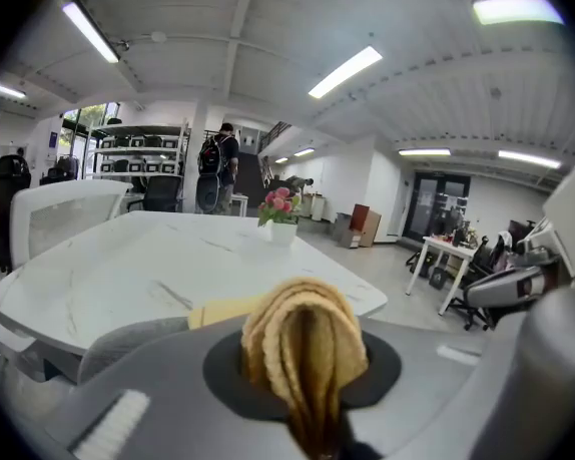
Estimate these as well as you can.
Is the spot at pixel (361, 147) more in the foreground than the spot at pixel (167, 131)? Reply YES or NO.

NO

Depth to the spot at pixel (323, 124), please.

roughly 10.8 ft

am i right that the spot at pixel (345, 192) is further from camera than the spot at pixel (376, 281)
Reply YES or NO.

YES

I want to know how far the spot at pixel (385, 201) is from the camera.

roughly 12.3 ft

What's the depth of the spot at pixel (309, 223) in this frame?

roughly 13.4 ft

